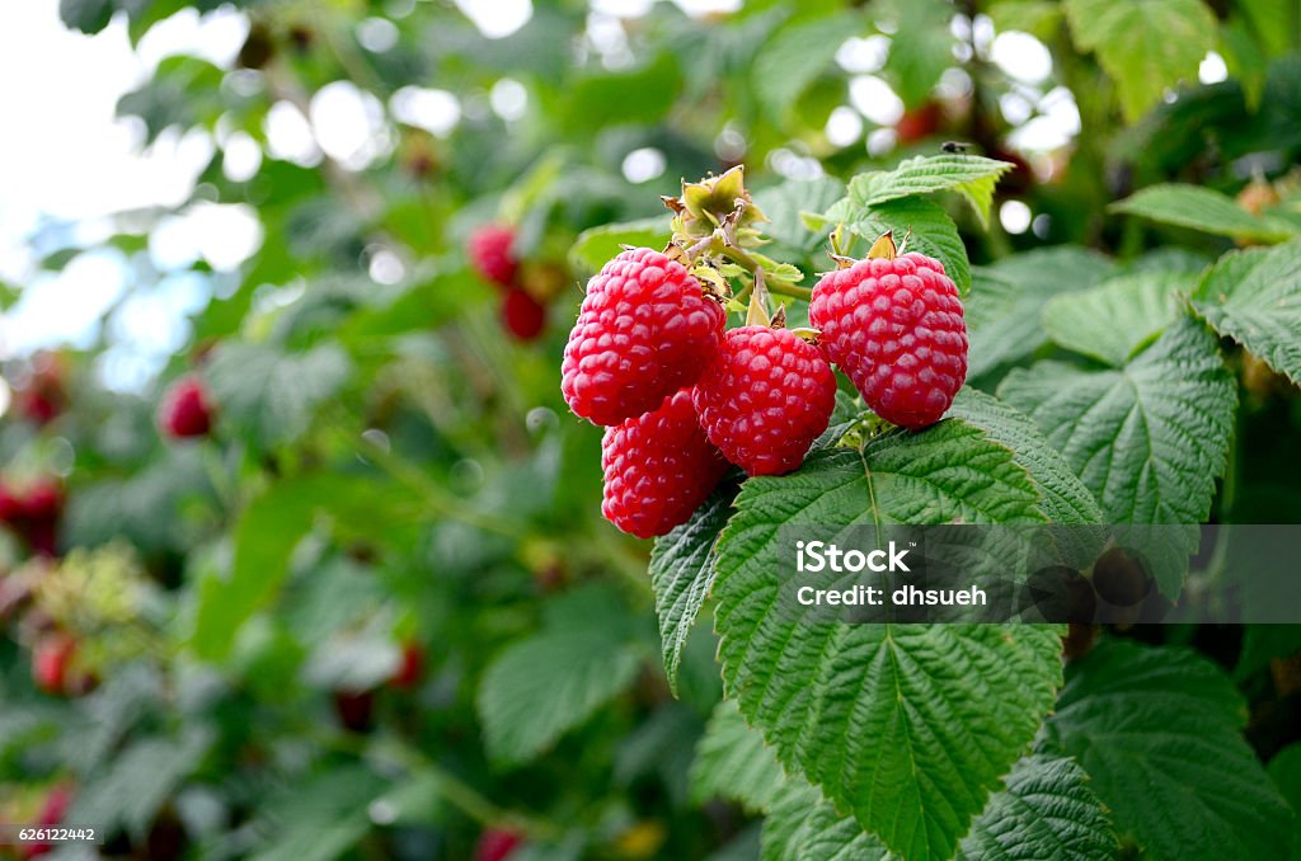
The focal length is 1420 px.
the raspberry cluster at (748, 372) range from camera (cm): 18.7
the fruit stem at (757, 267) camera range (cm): 20.3
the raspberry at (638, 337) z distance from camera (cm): 18.7
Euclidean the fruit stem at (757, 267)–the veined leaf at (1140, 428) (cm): 6.4
